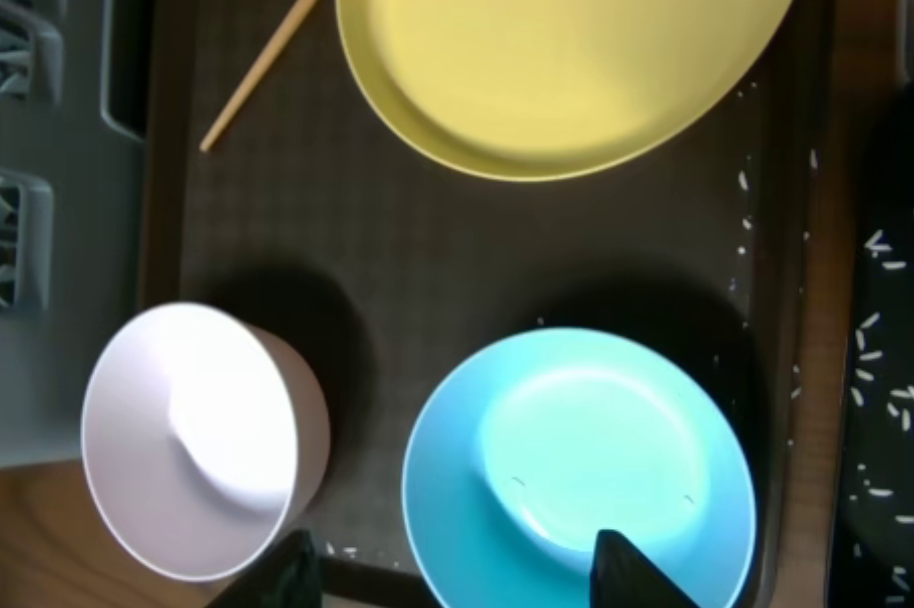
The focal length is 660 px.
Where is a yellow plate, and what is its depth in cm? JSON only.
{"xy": [536, 81], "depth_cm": 26.9}
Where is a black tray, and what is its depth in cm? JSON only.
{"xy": [393, 258], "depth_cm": 29.5}
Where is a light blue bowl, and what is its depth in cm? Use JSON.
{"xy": [570, 443], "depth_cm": 26.5}
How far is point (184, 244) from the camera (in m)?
0.338
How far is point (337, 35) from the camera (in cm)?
30.4
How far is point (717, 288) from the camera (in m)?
0.246
